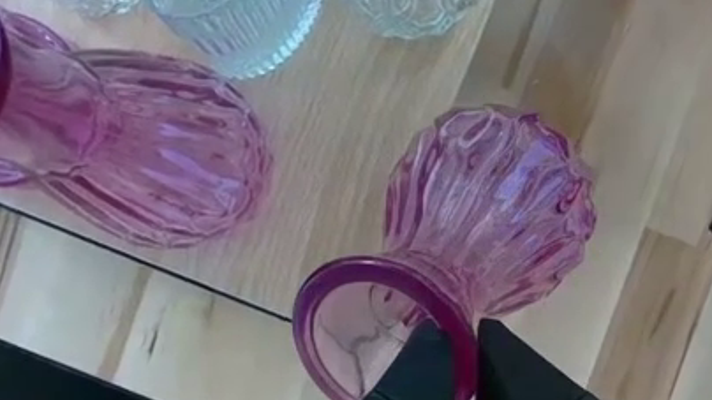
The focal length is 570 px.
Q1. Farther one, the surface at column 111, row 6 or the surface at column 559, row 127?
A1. surface at column 559, row 127

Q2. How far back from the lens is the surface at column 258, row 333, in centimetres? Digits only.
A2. 28.1

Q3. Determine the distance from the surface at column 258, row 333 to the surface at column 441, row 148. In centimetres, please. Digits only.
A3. 17.3

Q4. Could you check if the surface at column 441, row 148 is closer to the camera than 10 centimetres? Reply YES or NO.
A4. NO.

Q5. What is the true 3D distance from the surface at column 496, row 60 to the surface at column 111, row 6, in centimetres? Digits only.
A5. 17.0

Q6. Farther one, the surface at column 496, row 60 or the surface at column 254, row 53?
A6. surface at column 496, row 60

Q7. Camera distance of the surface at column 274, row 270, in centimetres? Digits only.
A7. 23.8

